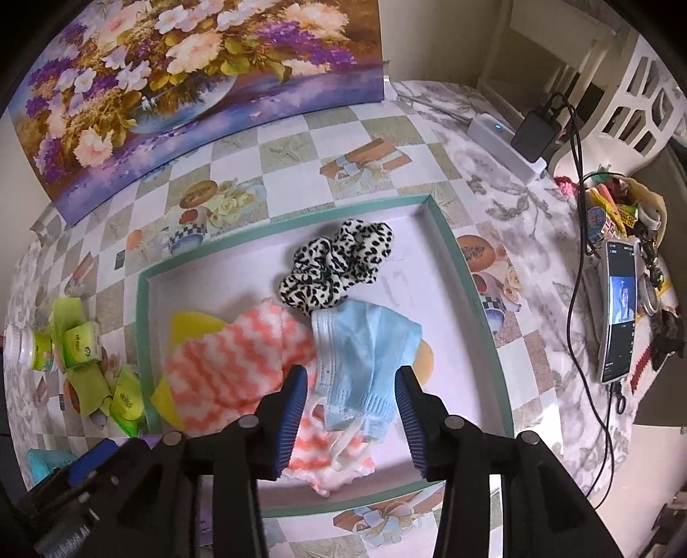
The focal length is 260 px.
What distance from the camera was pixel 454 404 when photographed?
191 mm

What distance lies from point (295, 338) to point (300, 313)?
0.03 metres

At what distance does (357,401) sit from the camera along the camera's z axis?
16.6 centimetres

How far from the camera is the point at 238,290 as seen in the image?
219 millimetres

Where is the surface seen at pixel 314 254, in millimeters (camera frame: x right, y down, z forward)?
(-25, -36, 196)

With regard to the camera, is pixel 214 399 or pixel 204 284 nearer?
pixel 214 399

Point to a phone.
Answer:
(618, 309)

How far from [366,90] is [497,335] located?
350 millimetres

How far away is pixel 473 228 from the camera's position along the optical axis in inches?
9.36

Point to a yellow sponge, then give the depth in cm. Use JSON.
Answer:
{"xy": [189, 322], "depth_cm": 17.9}

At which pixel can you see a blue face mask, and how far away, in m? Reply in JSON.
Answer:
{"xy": [365, 348], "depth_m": 0.174}

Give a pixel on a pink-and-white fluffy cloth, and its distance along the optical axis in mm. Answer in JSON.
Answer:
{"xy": [232, 365], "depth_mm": 154}

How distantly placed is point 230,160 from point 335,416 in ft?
1.00

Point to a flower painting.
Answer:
(193, 65)

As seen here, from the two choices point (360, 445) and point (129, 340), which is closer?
point (360, 445)

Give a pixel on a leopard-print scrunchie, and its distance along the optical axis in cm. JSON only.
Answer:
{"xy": [338, 266], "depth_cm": 19.8}

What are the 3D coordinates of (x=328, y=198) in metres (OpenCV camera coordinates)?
(-0.020, -0.104, 0.248)

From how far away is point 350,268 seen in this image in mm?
198

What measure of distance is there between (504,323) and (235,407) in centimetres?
22.9

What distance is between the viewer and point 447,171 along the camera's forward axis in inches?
10.19

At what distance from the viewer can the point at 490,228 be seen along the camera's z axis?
238 millimetres

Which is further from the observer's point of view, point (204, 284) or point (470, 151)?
point (470, 151)

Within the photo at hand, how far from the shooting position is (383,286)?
219mm
